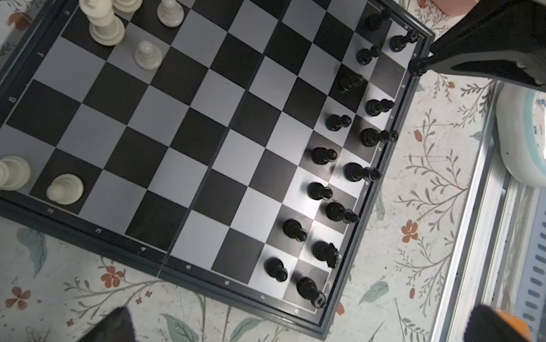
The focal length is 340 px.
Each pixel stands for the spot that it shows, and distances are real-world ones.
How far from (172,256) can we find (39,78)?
0.410 ft

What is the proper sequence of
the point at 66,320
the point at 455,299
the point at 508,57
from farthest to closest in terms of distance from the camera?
the point at 455,299 → the point at 66,320 → the point at 508,57

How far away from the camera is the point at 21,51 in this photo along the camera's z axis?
198 mm

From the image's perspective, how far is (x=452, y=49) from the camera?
0.601 ft

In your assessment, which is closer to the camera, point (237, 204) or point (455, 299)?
point (237, 204)

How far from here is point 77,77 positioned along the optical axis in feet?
0.68

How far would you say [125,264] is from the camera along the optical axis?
8.54 inches

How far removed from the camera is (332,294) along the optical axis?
0.26 metres

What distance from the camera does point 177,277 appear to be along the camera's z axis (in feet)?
0.74

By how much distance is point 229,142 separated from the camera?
9.12 inches

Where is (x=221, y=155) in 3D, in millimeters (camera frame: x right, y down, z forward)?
(-33, -11, 231)

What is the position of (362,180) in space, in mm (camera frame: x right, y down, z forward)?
(70, 6, 261)

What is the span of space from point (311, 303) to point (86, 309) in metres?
0.15

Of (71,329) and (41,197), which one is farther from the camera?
(71,329)

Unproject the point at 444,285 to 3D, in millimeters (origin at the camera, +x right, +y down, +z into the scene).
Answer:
(158, 96, 311)

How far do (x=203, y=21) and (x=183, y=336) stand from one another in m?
0.20

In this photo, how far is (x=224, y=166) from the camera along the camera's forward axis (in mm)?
231

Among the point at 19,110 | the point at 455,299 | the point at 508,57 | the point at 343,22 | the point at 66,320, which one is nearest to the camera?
the point at 508,57

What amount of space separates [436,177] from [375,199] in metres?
0.08

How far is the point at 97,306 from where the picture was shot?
23.5cm

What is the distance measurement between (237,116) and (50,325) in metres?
0.16

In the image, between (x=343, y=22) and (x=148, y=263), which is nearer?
(x=148, y=263)

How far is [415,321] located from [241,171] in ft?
0.66
